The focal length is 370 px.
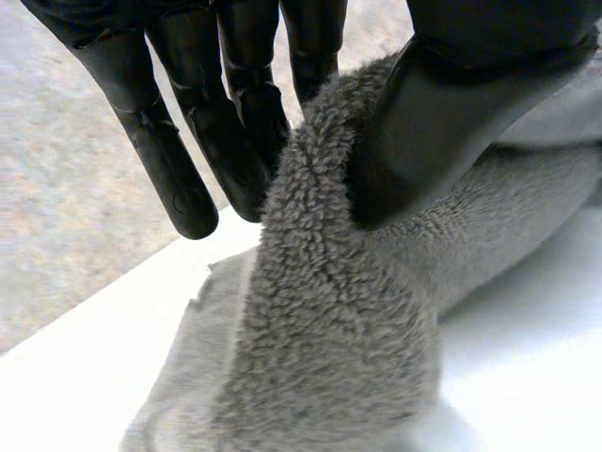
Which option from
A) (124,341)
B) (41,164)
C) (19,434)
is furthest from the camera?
(41,164)

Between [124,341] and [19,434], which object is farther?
[124,341]

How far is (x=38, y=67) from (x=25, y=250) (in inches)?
10.47

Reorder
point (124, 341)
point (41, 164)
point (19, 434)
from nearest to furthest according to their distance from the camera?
point (19, 434) < point (124, 341) < point (41, 164)

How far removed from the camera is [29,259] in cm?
55.3

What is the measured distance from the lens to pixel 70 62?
53.1 centimetres

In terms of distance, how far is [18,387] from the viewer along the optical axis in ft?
1.48

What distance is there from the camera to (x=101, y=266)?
598mm

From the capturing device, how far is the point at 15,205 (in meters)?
0.53

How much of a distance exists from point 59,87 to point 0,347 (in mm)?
402

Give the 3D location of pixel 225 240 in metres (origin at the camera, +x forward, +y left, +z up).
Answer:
(0.552, 0.114, -0.017)

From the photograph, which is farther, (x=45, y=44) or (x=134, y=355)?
(x=45, y=44)

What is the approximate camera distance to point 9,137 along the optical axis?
515 millimetres

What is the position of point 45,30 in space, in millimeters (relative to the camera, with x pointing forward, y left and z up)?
(512, 358, 278)

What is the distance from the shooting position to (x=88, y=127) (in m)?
0.56

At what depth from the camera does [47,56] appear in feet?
1.70

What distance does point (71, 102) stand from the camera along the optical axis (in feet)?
1.77

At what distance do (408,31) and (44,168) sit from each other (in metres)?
0.73

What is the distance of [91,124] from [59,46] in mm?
111

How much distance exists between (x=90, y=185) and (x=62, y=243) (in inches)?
3.90

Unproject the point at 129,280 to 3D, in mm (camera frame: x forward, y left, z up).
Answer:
(587, 276, -81)

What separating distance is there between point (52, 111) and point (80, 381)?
15.00 inches
